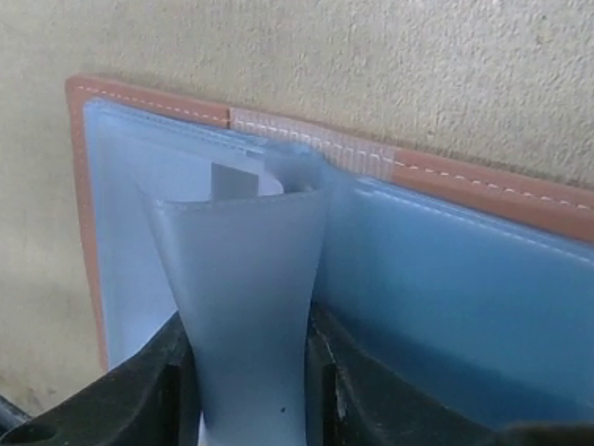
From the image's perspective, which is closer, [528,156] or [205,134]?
[528,156]

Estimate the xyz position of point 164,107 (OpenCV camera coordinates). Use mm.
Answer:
(-35, -30, 161)

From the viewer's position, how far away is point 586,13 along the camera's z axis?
0.332ft

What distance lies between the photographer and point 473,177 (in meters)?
0.119

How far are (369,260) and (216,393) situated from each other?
0.149 ft

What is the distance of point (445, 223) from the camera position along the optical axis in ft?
0.401

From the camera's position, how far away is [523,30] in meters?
0.107

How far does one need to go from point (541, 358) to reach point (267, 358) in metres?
0.056

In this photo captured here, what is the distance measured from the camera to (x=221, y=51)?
0.475ft

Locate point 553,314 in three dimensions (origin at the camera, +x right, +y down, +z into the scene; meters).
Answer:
(0.047, 0.017, 0.114)

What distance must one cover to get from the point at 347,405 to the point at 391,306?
0.169ft

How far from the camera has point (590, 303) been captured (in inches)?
4.34

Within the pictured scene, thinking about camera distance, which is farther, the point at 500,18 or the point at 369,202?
the point at 369,202

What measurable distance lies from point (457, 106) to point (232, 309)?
59mm

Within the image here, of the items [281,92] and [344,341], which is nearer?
[344,341]

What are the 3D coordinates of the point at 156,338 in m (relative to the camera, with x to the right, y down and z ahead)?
(-0.027, 0.022, 0.117)

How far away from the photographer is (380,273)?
13.3 centimetres

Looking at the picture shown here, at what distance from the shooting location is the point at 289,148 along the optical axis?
0.137 m

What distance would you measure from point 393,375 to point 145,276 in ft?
0.325

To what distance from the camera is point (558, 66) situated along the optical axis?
0.347 feet

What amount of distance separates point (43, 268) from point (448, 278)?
0.158 metres
